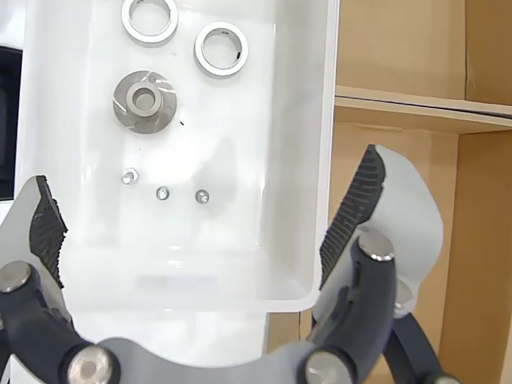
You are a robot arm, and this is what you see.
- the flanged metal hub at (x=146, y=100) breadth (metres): 0.05
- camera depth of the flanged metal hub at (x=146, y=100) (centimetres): 27
